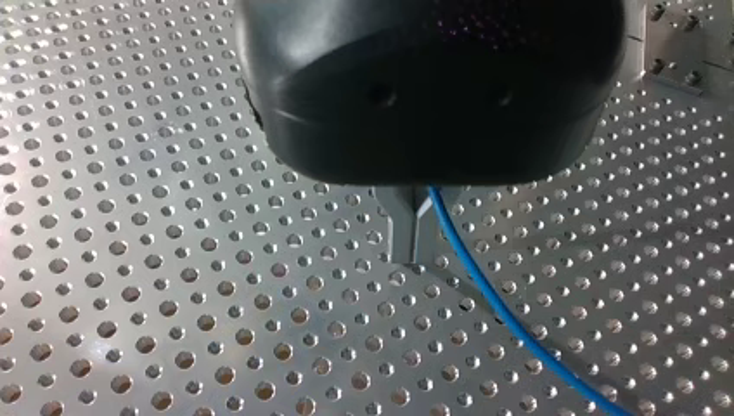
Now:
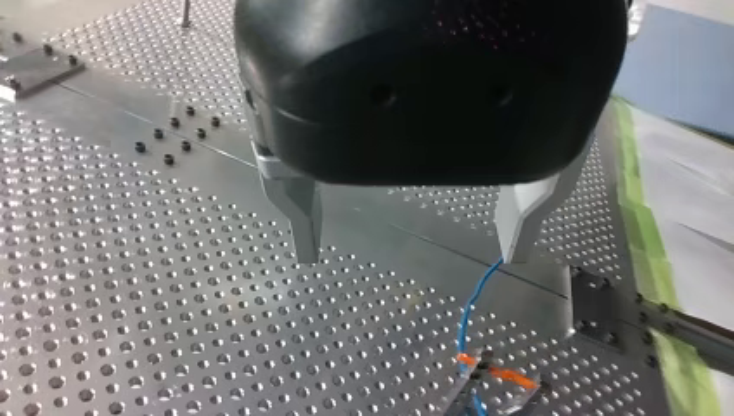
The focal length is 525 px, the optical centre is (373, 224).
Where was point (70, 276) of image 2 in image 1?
[63, 28]
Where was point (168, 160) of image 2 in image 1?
out of view
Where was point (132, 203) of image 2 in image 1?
out of view
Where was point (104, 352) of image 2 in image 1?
[102, 95]
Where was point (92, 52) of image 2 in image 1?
out of view
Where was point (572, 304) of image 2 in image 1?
[645, 44]
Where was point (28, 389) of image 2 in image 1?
[27, 128]
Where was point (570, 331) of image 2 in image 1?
[639, 74]
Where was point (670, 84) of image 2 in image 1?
out of view
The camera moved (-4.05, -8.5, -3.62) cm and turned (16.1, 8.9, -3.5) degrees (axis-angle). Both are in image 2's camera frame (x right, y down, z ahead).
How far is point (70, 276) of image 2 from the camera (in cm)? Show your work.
In image 1: (63, 28)
Lens distortion: small
With the camera's turn undone = (63, 28) rotated by (-16.1, -8.9, 3.5) degrees = (-22, 151)
Disparity in y = 151 - 276 = -125 px
Pixels from centre = 151 - 224 = -73 px
Depth = (focal length × move down - pixels from centre × move ahead) / disparity = (525 × (-8.5) - (-73) × (-3.62)) / (-125) = (-4462.5 - 264.26) / (-125) = -4726.76 / (-125) = 37.8 cm
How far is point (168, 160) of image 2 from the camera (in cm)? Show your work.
In image 1: out of view, so can't triangulate
Depth ≈ 50.3 cm
